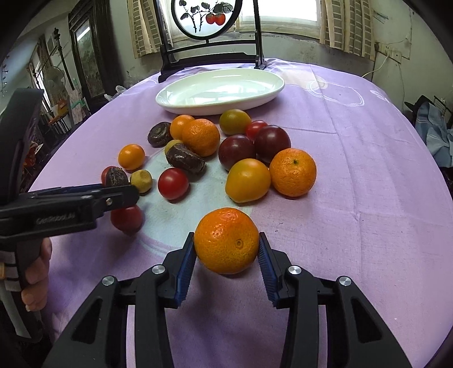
Prompt: Rejecting the object shown higher in the frame, which of the orange near (227, 237) or the dark fruit near (236, 148) would be chosen?
Response: the orange

Prompt: Would the orange near (227, 237) need a longer hook than the dark fruit near (236, 148) to pull it in to the camera?
Response: no

Prompt: Were the two exactly the same model, which would appear bigger in this gripper's view, the orange near (227, 237) or the dark fruit near (236, 148)?
Response: the orange

Prompt: If y grows downward from the top of the photo, does the dark fruit near (236, 148) have a smaller y than the orange near (227, 237)?
Response: yes

